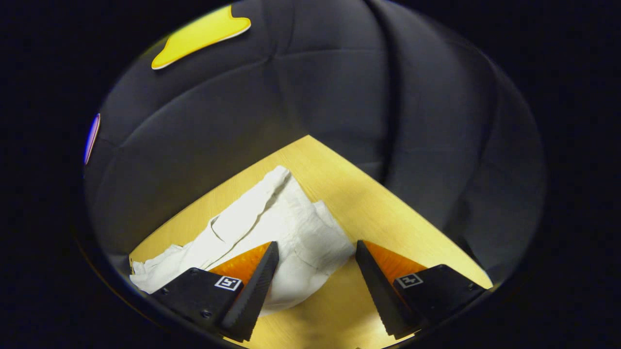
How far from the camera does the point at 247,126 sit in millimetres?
218

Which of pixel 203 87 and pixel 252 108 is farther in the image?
pixel 252 108

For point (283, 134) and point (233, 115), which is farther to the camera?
point (283, 134)

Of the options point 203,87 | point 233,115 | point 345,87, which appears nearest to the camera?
point 203,87

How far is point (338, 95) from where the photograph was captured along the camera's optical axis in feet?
0.870

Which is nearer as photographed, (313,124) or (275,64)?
(275,64)

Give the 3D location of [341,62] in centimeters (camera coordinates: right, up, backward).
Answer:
(5.5, 24.5, -20.8)

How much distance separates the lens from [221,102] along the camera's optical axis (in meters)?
0.164

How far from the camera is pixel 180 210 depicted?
24.0 centimetres

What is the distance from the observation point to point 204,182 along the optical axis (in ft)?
0.789

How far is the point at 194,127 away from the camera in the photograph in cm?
16.3

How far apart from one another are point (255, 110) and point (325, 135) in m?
0.171

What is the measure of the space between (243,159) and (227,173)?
0.044 meters

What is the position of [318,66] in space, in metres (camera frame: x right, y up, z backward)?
(0.013, 0.215, -0.197)

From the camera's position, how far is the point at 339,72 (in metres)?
0.224

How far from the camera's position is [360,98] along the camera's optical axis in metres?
0.295

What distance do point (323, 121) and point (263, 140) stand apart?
0.417ft

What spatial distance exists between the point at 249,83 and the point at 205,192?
237 millimetres

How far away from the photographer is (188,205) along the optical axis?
0.247 m

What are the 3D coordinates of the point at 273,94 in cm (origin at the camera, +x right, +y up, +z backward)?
(-5.8, 14.6, -20.1)

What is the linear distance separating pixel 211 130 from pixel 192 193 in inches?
5.94

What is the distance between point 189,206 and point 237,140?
7.52 inches

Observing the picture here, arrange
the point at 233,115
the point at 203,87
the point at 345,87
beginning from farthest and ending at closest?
the point at 345,87
the point at 233,115
the point at 203,87
